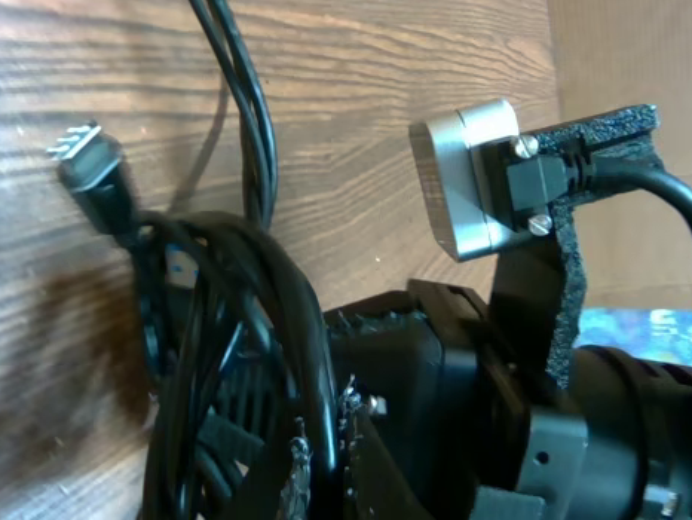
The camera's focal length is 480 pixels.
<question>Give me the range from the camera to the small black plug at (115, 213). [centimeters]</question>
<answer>It's about 14.4 centimeters away.</answer>
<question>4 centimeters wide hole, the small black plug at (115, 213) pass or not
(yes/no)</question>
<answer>yes</answer>
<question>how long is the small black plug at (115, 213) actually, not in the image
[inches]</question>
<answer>That's around 1.4 inches.</answer>
